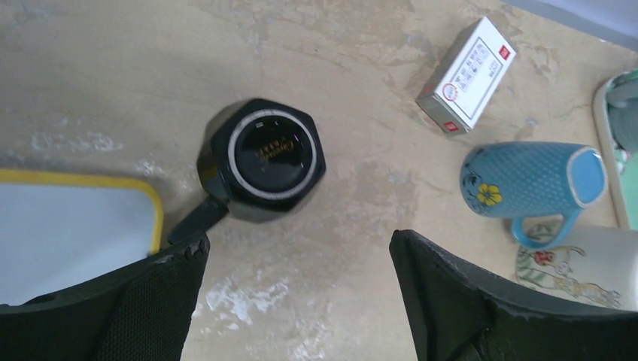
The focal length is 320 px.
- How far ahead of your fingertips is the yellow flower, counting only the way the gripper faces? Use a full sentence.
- To be level with the yellow flower, the gripper must still advance 12.7 centimetres.
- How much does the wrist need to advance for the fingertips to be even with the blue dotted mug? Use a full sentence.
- Along the tool axis, the blue dotted mug sits beyond the tool tip by 11.6 centimetres.
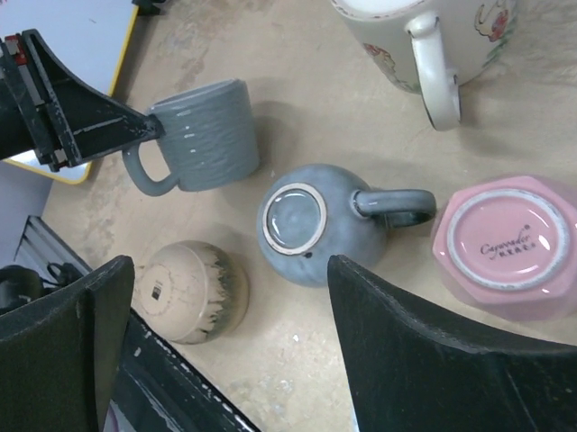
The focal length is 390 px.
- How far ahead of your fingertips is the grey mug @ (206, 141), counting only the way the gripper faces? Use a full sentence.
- To be level with the grey mug @ (206, 141), the gripper must still advance 19.0 centimetres.
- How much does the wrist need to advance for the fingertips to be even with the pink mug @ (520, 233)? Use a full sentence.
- Along the tool axis, the pink mug @ (520, 233) sits beyond the tool tip by 2.4 centimetres.
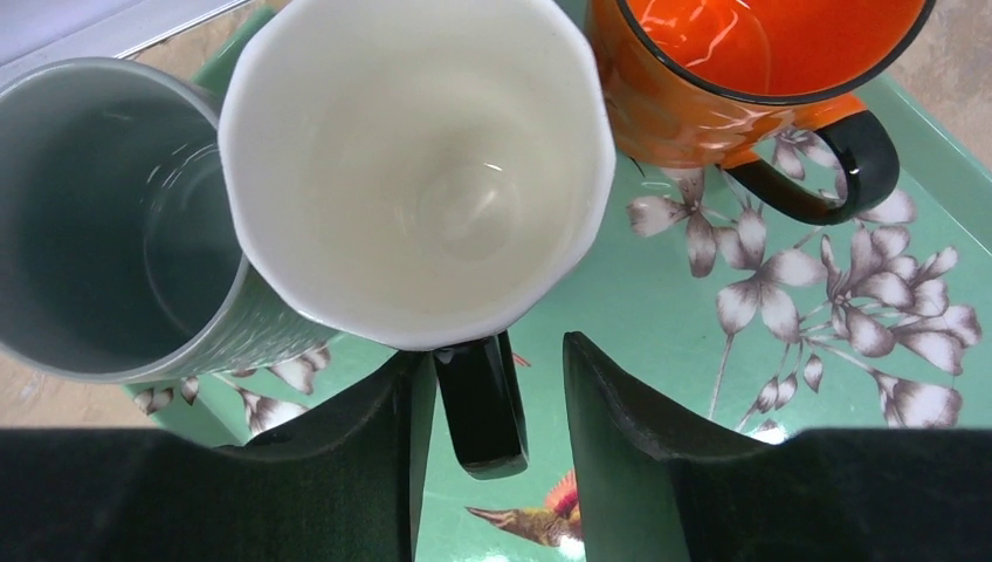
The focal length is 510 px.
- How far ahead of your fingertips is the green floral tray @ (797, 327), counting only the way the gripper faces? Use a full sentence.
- To be level with the green floral tray, the gripper must still advance 3.8 centimetres.
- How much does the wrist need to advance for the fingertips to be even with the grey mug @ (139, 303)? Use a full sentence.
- Along the tool axis, the grey mug @ (139, 303) sits beyond the tool tip by 3.9 centimetres.
